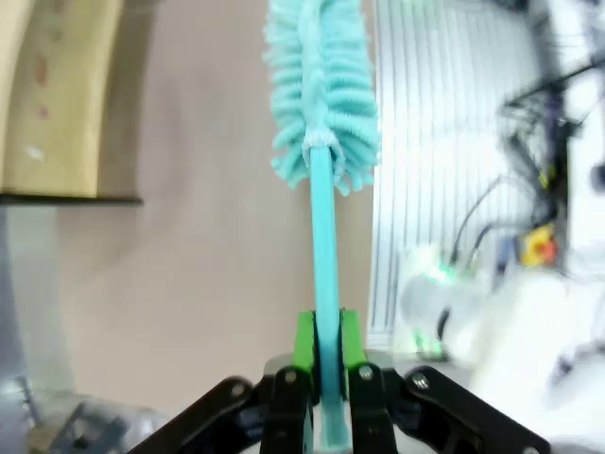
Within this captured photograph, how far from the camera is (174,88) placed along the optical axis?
0.535m

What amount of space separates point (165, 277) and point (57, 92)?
35.6 centimetres

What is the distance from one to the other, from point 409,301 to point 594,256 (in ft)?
1.606

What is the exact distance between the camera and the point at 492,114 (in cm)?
70.8

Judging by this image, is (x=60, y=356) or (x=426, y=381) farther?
(x=60, y=356)

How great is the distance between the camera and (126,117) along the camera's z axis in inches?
21.03

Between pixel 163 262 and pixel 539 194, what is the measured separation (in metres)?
0.858

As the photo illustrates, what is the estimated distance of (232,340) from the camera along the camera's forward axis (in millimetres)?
576

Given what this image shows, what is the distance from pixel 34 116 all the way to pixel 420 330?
31.42 inches

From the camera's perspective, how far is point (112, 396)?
56.8cm

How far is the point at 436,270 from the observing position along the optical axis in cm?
68.0

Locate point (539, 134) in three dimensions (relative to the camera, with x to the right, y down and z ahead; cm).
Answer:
(59.3, -24.8, 70.6)

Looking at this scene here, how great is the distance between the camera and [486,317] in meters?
0.454

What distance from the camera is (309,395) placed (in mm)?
104

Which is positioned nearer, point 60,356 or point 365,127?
point 365,127

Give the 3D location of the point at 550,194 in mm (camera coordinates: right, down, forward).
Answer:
(613, -95, 704)

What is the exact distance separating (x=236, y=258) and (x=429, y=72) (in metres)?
0.588

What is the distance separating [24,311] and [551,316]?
2.184 metres

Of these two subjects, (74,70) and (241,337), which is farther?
(241,337)

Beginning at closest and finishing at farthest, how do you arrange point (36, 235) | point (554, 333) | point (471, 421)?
1. point (471, 421)
2. point (554, 333)
3. point (36, 235)

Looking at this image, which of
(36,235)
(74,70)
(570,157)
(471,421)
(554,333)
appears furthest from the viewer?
(36,235)

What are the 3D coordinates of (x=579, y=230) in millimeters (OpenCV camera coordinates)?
(647, -5, 630)

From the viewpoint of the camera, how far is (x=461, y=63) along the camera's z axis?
69.5 cm
